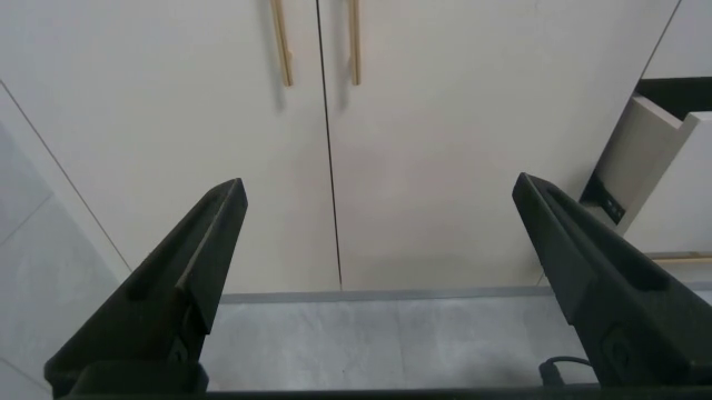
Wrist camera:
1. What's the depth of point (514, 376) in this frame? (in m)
0.676m.
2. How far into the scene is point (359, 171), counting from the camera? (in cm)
50.4cm.
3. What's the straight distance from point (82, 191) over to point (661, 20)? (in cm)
75.3cm.
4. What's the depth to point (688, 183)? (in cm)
51.1cm.
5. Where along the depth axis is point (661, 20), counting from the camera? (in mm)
390mm.
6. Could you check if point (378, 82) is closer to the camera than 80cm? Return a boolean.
True
